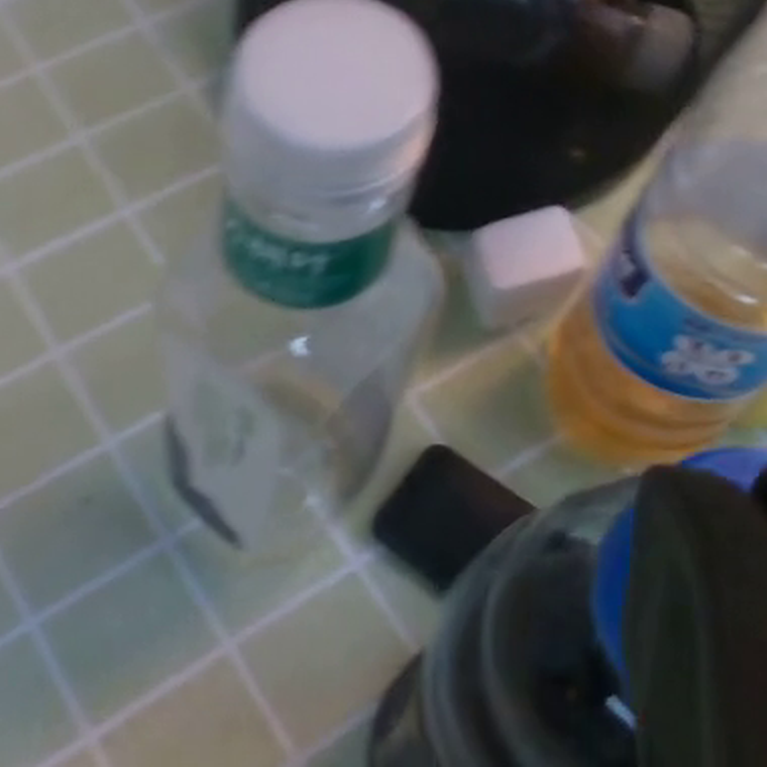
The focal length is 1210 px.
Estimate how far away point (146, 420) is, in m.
0.413
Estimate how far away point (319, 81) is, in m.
0.229
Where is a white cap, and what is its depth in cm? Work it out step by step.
Pixel: (336, 79)
Endpoints: (229, 94), (436, 94)
Size in pixels = 436 − 229 = 207 px
Actual size ≈ 3.9 cm
Distance from the camera = focal length × actual size ÷ size in pixels = 1210 × 3.9 ÷ 207 = 22.8 cm
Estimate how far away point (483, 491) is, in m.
0.385
